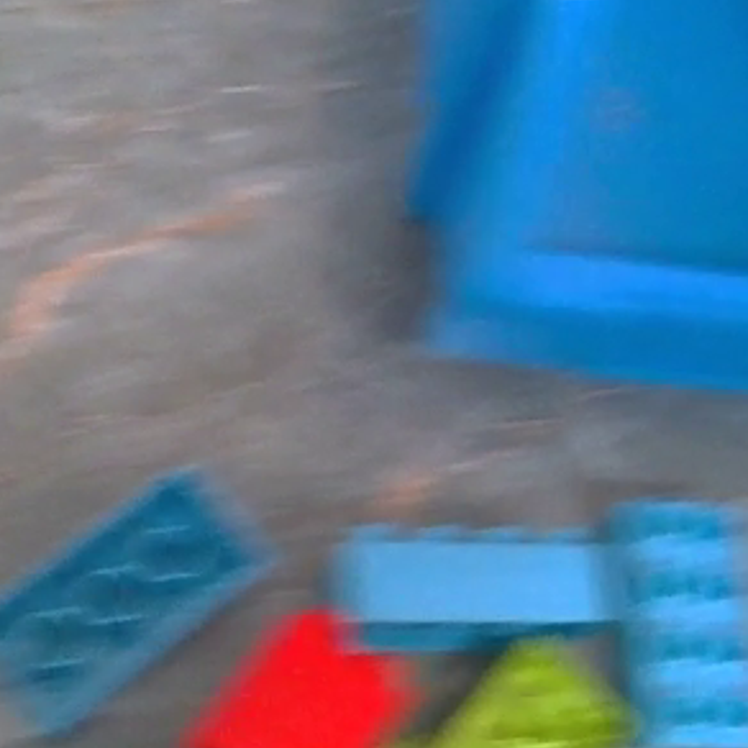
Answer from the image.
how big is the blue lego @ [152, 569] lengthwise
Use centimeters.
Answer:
6 cm
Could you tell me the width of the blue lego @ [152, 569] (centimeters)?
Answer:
3 cm
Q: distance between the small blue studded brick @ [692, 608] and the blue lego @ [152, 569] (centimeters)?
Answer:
14 cm
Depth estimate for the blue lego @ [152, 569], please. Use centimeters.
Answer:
23 cm
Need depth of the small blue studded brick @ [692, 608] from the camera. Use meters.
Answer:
0.26 m
